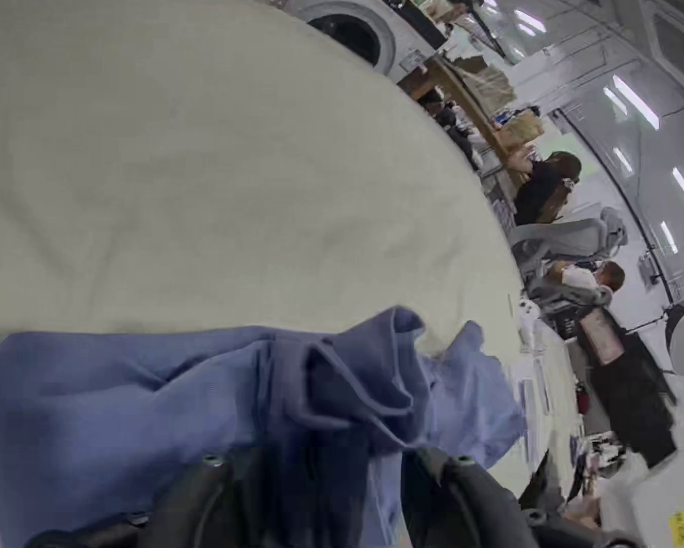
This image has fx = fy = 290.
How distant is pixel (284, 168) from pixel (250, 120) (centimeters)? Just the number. 6.1
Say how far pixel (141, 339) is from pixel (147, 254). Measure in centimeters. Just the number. 4.8
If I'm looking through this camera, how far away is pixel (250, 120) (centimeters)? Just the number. 23.4
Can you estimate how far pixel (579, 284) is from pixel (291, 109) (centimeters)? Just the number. 203.1
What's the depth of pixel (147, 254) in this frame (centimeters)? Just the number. 13.1
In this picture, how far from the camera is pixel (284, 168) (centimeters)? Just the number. 23.5
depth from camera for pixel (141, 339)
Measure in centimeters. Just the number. 10.6
